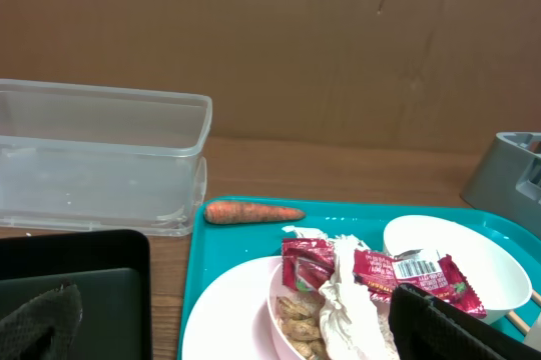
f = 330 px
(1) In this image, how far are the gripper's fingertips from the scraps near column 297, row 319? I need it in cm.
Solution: 17.8
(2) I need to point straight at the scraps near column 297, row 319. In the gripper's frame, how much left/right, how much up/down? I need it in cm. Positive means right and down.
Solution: 4.7, 13.4
